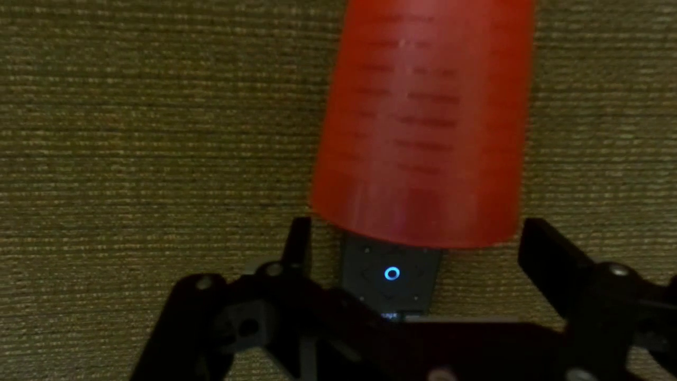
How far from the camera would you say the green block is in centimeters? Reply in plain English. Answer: I can't find the green block in this picture.
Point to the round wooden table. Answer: This photo doesn't show any round wooden table.
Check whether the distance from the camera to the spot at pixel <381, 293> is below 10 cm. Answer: no
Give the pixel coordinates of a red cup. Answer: <423, 122>
